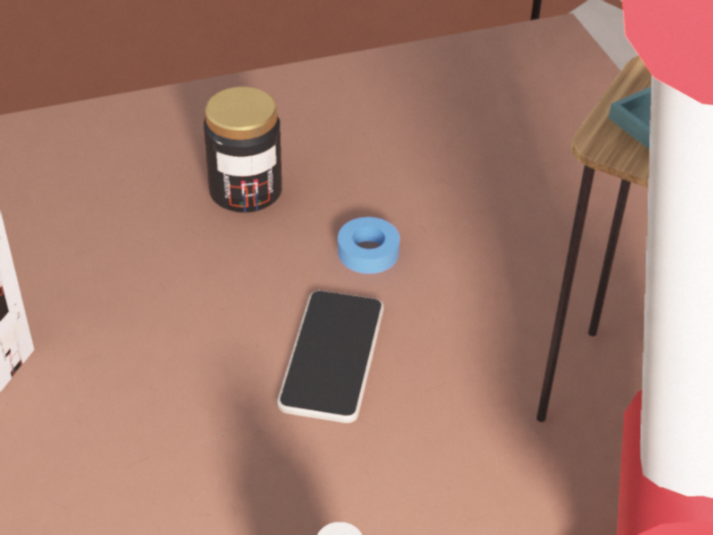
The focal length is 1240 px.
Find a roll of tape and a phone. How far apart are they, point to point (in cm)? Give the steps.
Roll of tape: at (368, 256), depth ≈ 118.2 cm
Phone: at (331, 357), depth ≈ 110.3 cm
Gap across the image ≈ 9.7 cm
Depth gap = 118.2 - 110.3 = 7.9 cm
Total distance = √(gap across the image² + depth gap²) = √(9.7² + 7.9²) = 12.5 cm
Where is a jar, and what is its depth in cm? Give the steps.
Position in the image: (243, 150)
Edges: (238, 88), (249, 211)
Size in pixels = √((249 - 238)² + (211 - 88)²) = 123 px
Real size ≈ 12.3 cm
Distance from the camera = focal length · real size / size in pixels = 1240 · 12.3 / 123 = 124.0 cm
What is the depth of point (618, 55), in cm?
180.9
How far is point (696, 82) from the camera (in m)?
0.519
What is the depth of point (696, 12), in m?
0.497
